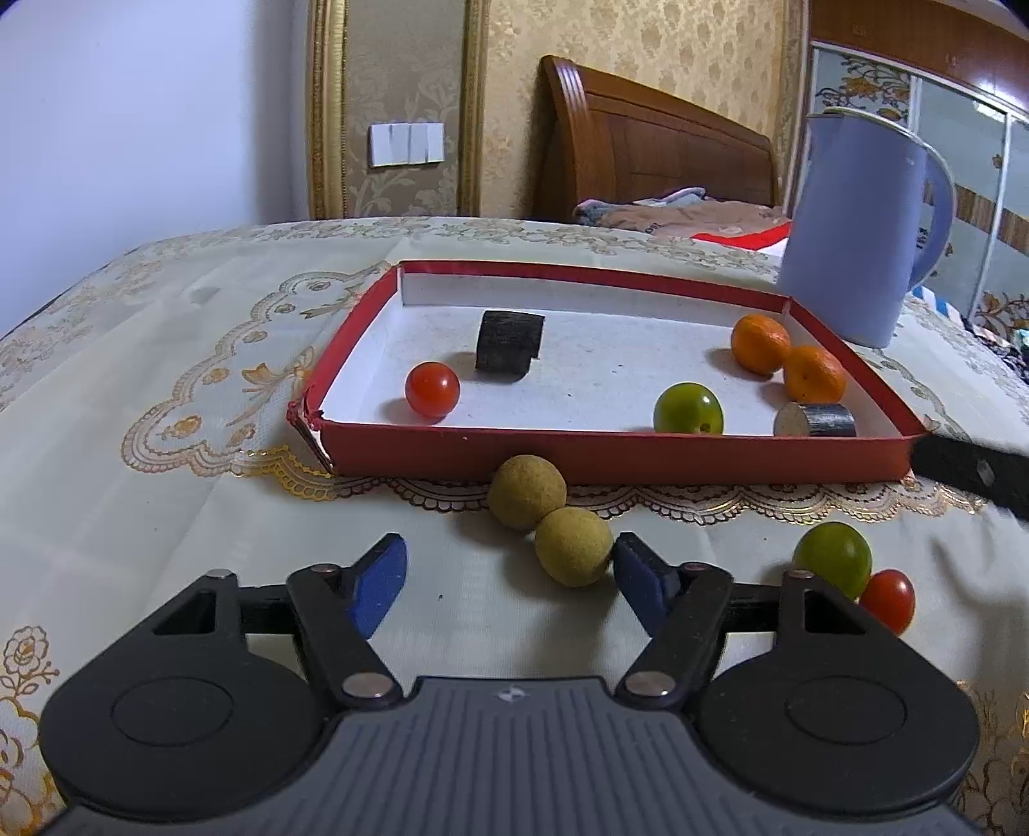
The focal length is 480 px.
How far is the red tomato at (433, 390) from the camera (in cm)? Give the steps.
Actual span ≈ 2.5 cm
Edges: (405, 390), (459, 390)
Span in pixels = 459 − 405 = 54 px
Distance from the camera = focal length × actual span / span in pixels = 480 × 2.5 / 54 = 22.2 cm
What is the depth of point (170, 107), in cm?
54.6
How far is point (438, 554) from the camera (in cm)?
16.8
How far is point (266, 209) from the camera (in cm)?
80.1
